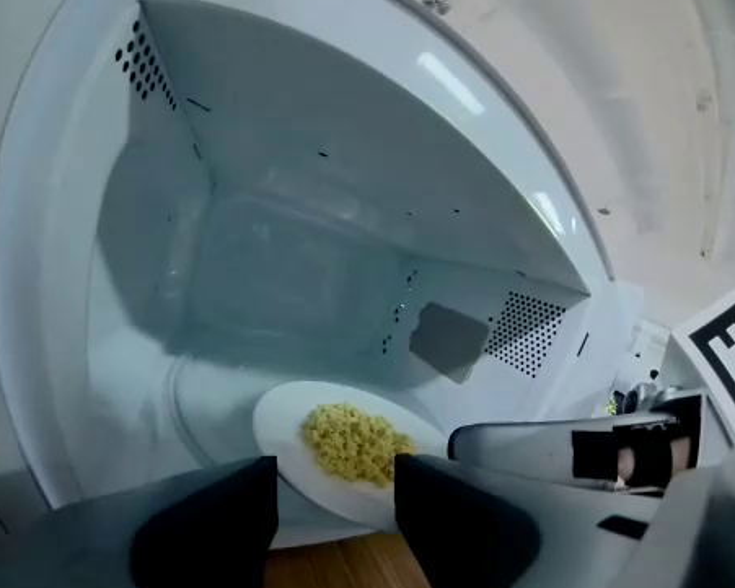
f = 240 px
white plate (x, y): column 286, row 424
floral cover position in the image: Can't see any floral cover.
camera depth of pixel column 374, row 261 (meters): 0.360
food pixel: column 356, row 440
